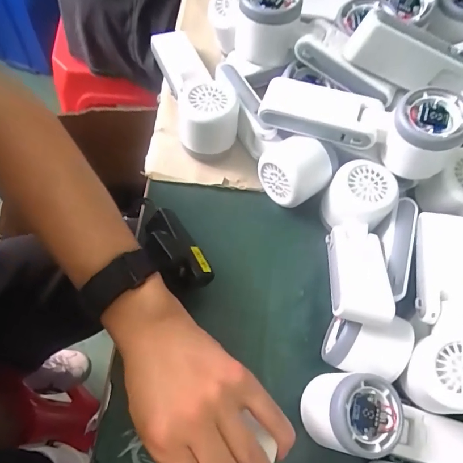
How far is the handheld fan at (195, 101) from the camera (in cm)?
41.8
